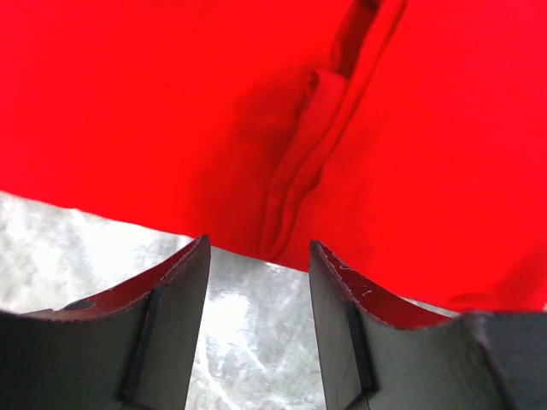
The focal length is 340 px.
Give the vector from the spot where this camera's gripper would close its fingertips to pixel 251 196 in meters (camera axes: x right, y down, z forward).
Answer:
(-0.005, -0.024, 0.034)

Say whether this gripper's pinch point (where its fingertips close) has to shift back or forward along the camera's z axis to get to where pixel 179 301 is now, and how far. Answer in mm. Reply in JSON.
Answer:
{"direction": "back", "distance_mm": 47}

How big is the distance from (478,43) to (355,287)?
164 millimetres

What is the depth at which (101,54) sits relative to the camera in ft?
0.529

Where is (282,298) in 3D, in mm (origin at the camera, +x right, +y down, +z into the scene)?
(6, 55, 202)

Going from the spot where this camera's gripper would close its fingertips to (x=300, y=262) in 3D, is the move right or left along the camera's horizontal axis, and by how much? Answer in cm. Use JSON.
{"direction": "right", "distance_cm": 2.2}

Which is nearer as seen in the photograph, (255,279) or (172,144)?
(172,144)

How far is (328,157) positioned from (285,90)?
0.042 m

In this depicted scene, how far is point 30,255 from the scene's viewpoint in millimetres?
179

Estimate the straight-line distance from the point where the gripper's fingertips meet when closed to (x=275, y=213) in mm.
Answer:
39

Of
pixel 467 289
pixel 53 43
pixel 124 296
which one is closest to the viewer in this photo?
pixel 124 296

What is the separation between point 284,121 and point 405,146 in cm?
6.9

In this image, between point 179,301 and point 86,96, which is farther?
point 86,96

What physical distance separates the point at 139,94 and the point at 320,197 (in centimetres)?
10.7

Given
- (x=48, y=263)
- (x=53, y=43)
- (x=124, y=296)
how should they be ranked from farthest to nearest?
(x=48, y=263) → (x=53, y=43) → (x=124, y=296)

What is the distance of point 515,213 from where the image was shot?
0.197 meters

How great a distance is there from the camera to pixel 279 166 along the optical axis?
180mm

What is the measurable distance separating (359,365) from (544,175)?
7.82 inches

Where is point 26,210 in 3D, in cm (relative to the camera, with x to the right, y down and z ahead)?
(-13.0, 0.2, 17.5)

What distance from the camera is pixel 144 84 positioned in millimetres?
167

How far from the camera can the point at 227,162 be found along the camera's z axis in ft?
0.587

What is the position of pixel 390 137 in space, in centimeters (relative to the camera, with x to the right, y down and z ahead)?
(6.4, -3.8, 18.2)

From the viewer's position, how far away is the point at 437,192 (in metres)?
0.191

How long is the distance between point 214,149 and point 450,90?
0.131m

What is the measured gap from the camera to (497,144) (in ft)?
0.616

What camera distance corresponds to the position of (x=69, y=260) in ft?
0.598
